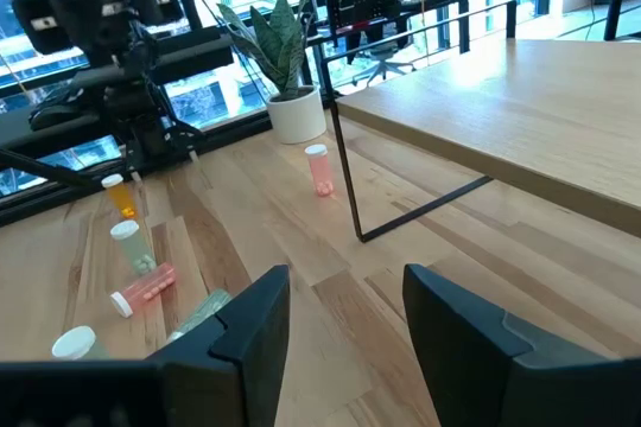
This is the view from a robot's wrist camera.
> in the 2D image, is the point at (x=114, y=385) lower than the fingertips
yes
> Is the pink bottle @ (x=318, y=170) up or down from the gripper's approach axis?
down
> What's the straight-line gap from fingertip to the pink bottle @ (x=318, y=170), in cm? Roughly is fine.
38 centimeters
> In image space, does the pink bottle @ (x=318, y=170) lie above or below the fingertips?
above
